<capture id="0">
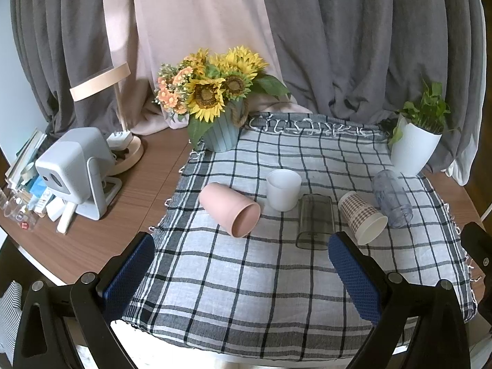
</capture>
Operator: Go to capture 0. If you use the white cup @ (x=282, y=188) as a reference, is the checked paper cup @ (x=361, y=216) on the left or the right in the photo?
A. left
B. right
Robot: B.
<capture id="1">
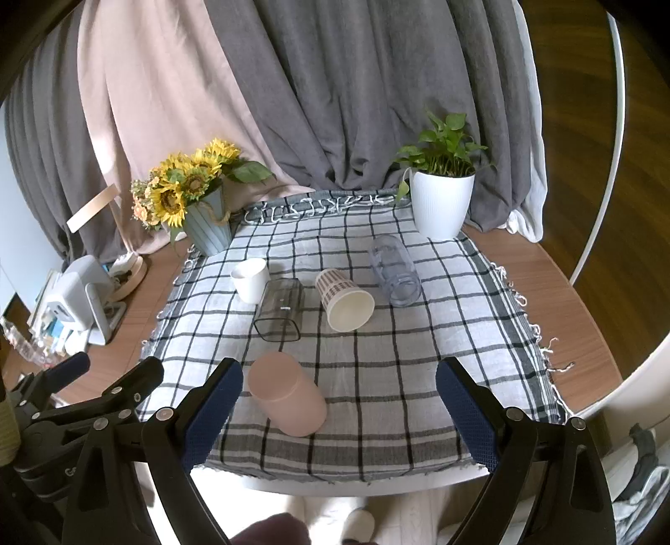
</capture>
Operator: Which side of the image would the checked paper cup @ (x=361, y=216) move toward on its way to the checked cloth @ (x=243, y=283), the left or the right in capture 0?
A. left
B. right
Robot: A.
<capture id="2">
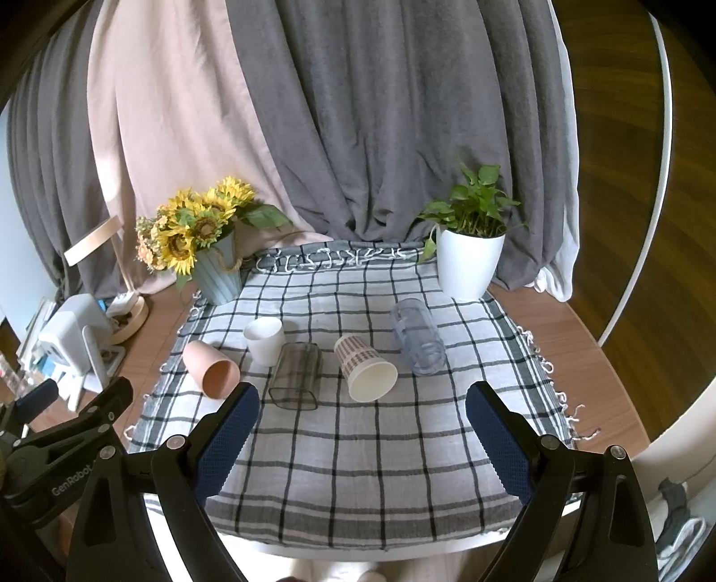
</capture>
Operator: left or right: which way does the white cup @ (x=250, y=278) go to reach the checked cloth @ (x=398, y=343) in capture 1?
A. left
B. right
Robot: B.
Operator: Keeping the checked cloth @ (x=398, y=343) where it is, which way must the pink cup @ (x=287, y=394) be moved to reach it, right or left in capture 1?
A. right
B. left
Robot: A.
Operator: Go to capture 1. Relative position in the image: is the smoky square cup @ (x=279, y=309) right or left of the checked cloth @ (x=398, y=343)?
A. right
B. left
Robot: B.
